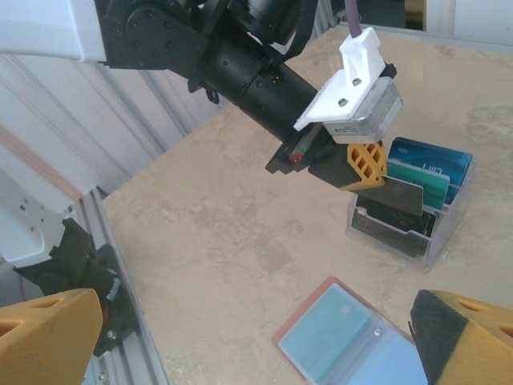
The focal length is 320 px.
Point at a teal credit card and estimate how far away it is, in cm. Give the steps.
Position in the image: (330, 326)
Edges: (296, 365), (356, 299)
Size in pixels = √((356 − 296)² + (365 − 299)²) = 89 px
Physical size ≈ 9.5 cm
Distance from the camera = focal length × physical size / size in pixels = 320 × 9.5 / 89 = 34.2 cm
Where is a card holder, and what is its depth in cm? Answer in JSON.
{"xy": [418, 245], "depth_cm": 33.9}
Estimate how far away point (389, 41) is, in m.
0.669
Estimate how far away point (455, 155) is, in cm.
34.5
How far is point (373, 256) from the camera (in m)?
0.383
